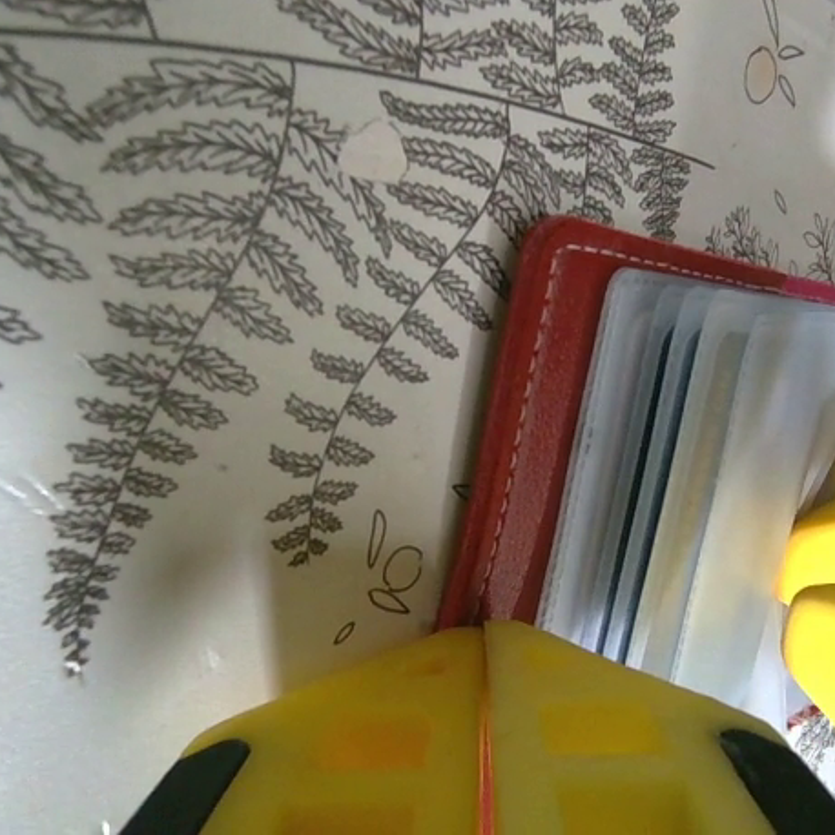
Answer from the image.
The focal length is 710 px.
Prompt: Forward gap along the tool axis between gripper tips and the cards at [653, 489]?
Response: 0.7in

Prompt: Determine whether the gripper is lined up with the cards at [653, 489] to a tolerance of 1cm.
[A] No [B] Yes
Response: A

